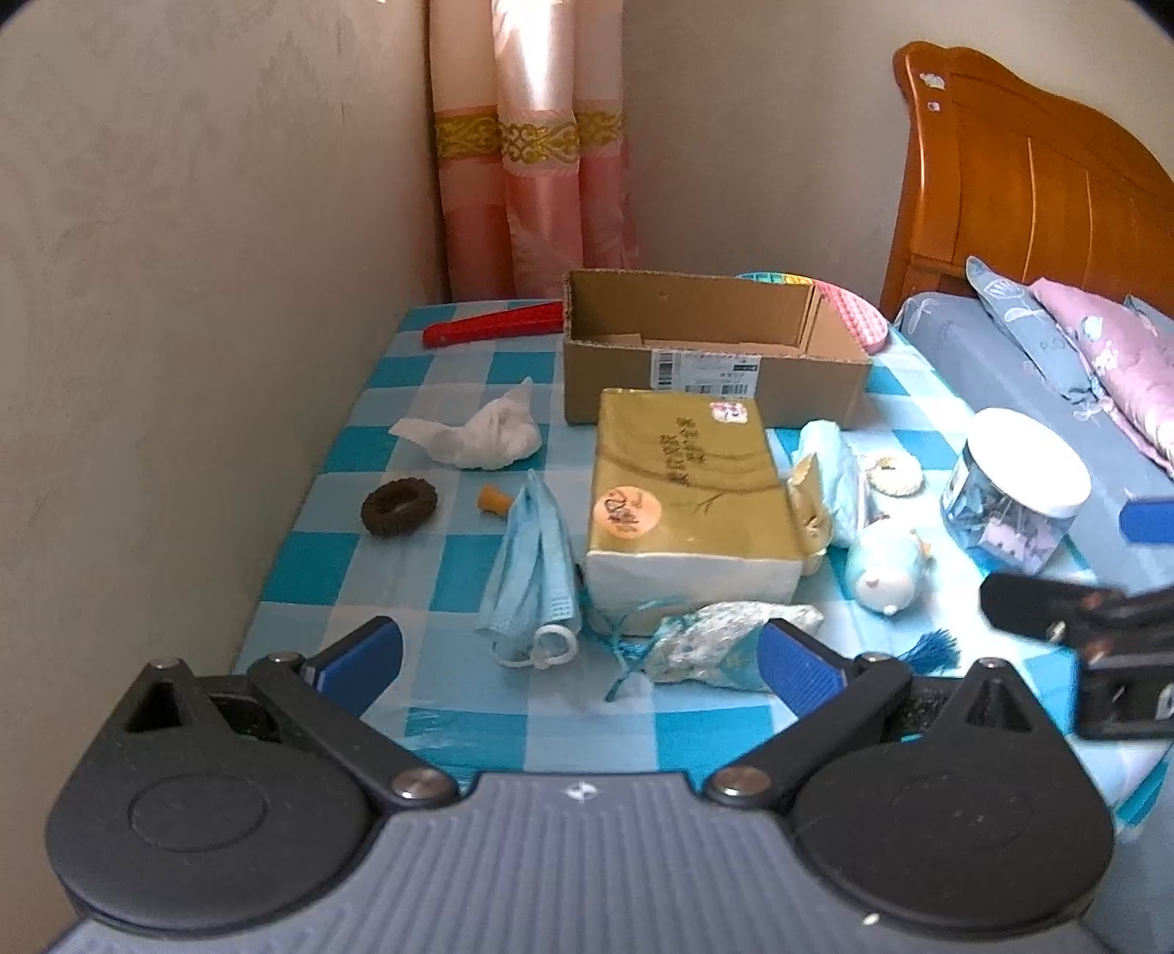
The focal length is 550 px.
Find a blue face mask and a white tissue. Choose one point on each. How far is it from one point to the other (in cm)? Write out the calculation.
Blue face mask: pixel (527, 614), depth ≈ 22.0 cm
White tissue: pixel (499, 435), depth ≈ 34.1 cm
Gap across the image ≈ 9.1 cm
Depth gap = 34.1 - 22.0 = 12.1 cm
Straight-line distance = √(gap across the image² + depth gap²) = √(9.1² + 12.1²) = 15.1 cm
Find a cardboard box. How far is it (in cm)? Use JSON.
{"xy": [682, 323], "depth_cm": 46.4}
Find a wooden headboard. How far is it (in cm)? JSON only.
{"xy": [976, 147], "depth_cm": 77.7}
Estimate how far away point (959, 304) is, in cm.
93.3
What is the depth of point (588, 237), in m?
0.67
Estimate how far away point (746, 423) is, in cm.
28.8
